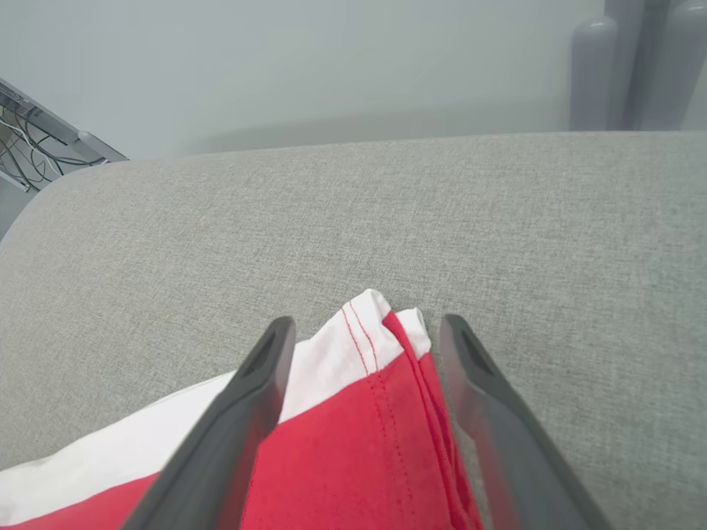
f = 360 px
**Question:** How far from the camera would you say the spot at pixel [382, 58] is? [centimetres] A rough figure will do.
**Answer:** Around 41 centimetres.

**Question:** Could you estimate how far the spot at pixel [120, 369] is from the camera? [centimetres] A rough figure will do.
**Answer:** Maybe 23 centimetres.

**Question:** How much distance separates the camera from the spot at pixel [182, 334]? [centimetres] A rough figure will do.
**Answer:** It's 23 centimetres away.

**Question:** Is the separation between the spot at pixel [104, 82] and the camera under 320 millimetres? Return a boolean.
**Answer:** false

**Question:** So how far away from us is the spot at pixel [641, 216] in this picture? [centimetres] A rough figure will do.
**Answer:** 14 centimetres from the camera.

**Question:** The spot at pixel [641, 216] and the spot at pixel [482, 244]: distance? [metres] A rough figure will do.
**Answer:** Best guess: 0.06 metres.

